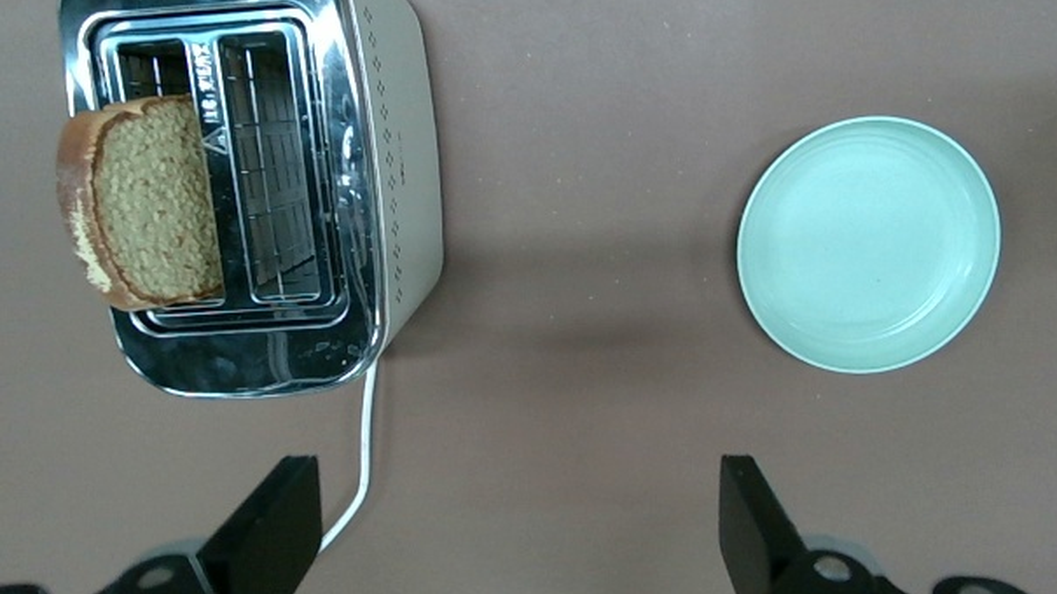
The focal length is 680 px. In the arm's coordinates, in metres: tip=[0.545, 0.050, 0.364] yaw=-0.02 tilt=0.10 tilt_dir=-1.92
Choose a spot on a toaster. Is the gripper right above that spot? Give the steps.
Toaster: pixel (297, 56)
Where the gripper would land: (567, 205)
Error right in the image ≈ -0.127 m
Error up in the image ≈ 0.109 m
Image right, in the arm's axes = (cos(yaw), sin(yaw)) = (cos(-0.02), sin(-0.02)) = (1.000, -0.020)
Image up, in the arm's axes = (-sin(yaw), cos(yaw)) = (0.020, 1.000)
Move = error right × image right + error up × image up = -0.127 × (1.000, -0.020) + 0.109 × (0.020, 1.000) = (-0.125, 0.112) m
Goal = tip + move = (0.545, 0.050) + (-0.125, 0.112) = (0.420, 0.162) m
Distance to move = √((-0.125)² + 0.112²) = 0.168 m
Lined up (within 0.02 m)? 0.168 ≥ 0.02, so no
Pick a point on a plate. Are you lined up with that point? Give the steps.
Plate: pixel (870, 227)
Where the gripper would land: (567, 205)
Error right in the image ≈ 0.236 m
Error up in the image ≈ -0.019 m
Image right, in the arm's axes = (cos(yaw), sin(yaw)) = (cos(-0.02), sin(-0.02)) = (1.000, -0.020)
Image up, in the arm's axes = (-sin(yaw), cos(yaw)) = (0.020, 1.000)
Move = error right × image right + error up × image up = 0.236 × (1.000, -0.020) + (-0.019) × (0.020, 1.000) = (0.236, -0.024) m
Goal = tip + move = (0.545, 0.050) + (0.236, -0.024) = (0.781, 0.026) m
Distance to move = √(0.236² + (-0.024)²) = 0.237 m
Lined up (within 0.02 m)? 0.237 ≥ 0.02, so no
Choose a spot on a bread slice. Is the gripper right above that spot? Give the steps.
Bread slice: pixel (133, 184)
Where the gripper would land: (567, 205)
Error right in the image ≈ -0.202 m
Error up in the image ≈ 0.050 m
Image right, in the arm's axes = (cos(yaw), sin(yaw)) = (cos(-0.02), sin(-0.02)) = (1.000, -0.020)
Image up, in the arm's axes = (-sin(yaw), cos(yaw)) = (0.020, 1.000)
Move = error right × image right + error up × image up = -0.202 × (1.000, -0.020) + 0.050 × (0.020, 1.000) = (-0.201, 0.054) m
Goal = tip + move = (0.545, 0.050) + (-0.201, 0.054) = (0.344, 0.104) m
Distance to move = √((-0.201)² + 0.054²) = 0.208 m
Lined up (within 0.02 m)? 0.208 ≥ 0.02, so no
